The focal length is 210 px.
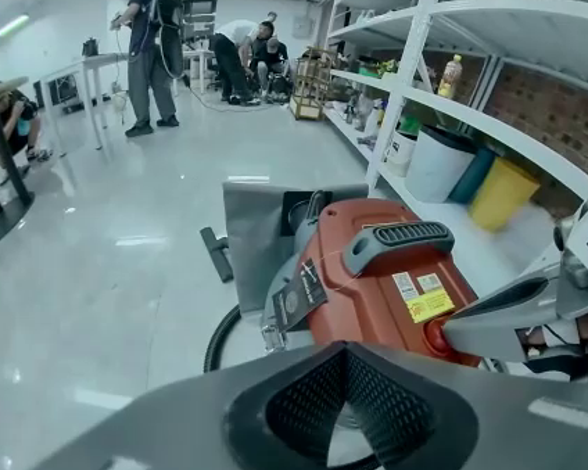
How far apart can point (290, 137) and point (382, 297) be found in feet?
5.862

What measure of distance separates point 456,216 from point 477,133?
0.636 metres

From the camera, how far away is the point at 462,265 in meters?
0.539

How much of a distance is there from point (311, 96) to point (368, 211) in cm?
254.2

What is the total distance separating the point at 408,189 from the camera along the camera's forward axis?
83.2 cm

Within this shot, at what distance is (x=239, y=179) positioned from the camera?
114.9 centimetres

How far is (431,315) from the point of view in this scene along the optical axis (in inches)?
6.45

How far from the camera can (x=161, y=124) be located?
1.844 metres

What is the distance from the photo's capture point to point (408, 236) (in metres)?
0.186

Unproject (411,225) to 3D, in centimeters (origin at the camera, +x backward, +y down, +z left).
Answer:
(-19.7, -1.1, -12.2)

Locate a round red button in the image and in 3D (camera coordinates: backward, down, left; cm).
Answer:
[438,336], at (-13.7, 8.7, -11.8)

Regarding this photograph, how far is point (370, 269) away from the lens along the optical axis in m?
0.189

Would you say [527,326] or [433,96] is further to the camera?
[433,96]

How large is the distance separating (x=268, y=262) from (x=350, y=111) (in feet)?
5.763

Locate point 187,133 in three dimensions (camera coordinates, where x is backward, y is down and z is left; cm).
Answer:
(-169.1, -85.3, 93.2)

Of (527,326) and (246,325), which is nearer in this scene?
(527,326)

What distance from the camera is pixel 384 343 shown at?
0.150 metres

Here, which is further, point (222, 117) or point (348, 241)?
point (222, 117)
